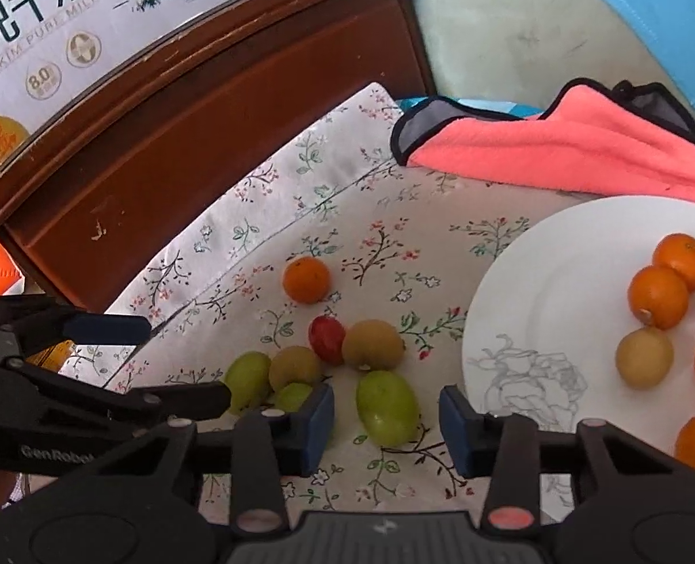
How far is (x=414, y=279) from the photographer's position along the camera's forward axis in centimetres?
25.3

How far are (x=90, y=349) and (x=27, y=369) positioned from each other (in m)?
0.192

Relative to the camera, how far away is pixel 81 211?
297 mm

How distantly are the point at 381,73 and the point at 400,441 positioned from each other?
37.1cm

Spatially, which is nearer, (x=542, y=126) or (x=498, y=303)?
(x=498, y=303)

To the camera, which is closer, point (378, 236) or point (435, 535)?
point (435, 535)

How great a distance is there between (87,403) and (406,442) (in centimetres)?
13.9

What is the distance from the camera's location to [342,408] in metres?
0.211

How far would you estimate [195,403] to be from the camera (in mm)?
180

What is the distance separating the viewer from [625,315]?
181 mm

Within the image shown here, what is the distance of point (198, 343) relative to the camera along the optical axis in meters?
0.289

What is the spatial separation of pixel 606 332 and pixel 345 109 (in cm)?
30.5

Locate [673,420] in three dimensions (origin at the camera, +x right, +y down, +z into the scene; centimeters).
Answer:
(13.8, 5.9, 13.7)

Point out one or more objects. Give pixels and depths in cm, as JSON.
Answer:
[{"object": "pink cloth", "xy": [580, 149], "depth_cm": 25.0}, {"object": "red fruit", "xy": [327, 339], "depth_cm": 22.7}, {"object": "green fruit", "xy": [387, 406], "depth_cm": 17.9}, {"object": "white plate", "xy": [551, 275], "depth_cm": 21.1}]

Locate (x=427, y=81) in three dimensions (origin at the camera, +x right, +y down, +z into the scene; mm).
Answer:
(89, -233, 453)

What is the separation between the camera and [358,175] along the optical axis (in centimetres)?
36.7

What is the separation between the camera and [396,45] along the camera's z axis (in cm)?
40.5

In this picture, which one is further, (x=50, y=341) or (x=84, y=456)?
(x=50, y=341)
